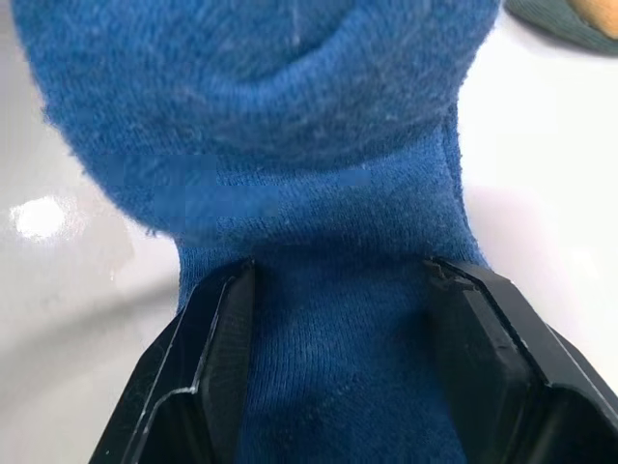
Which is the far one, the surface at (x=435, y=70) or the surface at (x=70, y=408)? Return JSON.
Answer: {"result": "surface at (x=70, y=408)"}
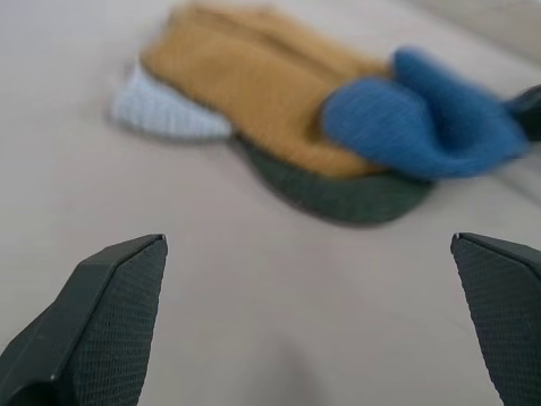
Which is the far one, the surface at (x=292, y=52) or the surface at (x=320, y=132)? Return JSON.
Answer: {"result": "surface at (x=292, y=52)"}
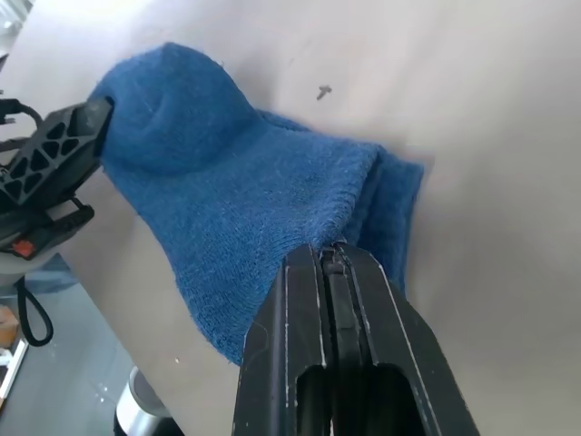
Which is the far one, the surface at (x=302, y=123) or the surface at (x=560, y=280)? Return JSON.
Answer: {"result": "surface at (x=302, y=123)"}
